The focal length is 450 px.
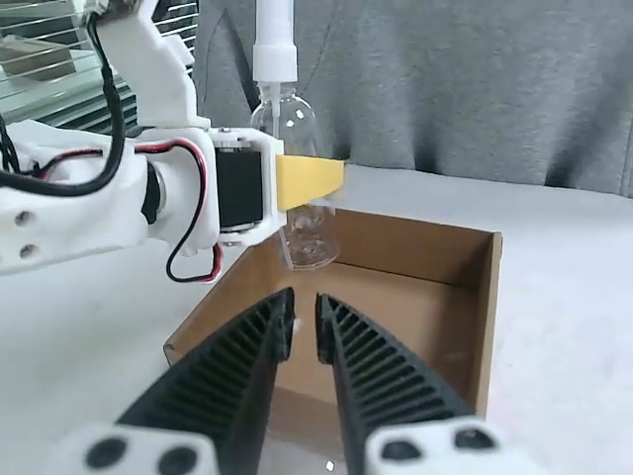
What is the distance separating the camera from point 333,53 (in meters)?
0.41

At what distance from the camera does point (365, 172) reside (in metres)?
0.48

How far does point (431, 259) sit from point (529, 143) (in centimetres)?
17.6

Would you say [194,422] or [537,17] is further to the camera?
[537,17]

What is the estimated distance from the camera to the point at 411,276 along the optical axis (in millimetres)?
346

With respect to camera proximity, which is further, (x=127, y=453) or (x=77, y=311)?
(x=77, y=311)

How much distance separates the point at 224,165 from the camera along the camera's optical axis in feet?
0.60

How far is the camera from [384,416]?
8.6 centimetres

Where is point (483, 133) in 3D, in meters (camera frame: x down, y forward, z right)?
(-0.092, 0.421, 0.160)

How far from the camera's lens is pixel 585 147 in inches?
15.84

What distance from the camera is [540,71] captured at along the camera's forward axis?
369 mm

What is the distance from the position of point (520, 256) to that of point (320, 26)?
0.853 feet

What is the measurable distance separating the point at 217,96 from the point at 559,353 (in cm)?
40.0

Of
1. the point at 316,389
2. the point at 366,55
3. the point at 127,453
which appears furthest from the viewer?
the point at 366,55

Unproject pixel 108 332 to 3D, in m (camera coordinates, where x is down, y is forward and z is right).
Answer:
(0.071, 0.315, -0.142)

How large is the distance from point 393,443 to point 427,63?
375mm

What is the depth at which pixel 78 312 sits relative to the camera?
33.4 centimetres

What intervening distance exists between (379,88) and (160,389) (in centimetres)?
37.1

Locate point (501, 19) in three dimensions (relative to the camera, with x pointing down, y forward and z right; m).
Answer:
(-0.168, 0.358, 0.151)

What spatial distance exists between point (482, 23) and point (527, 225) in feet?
0.57

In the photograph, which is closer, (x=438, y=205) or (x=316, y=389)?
(x=316, y=389)

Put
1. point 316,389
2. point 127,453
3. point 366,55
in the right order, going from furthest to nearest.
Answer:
point 366,55 → point 316,389 → point 127,453

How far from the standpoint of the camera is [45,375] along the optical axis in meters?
0.29
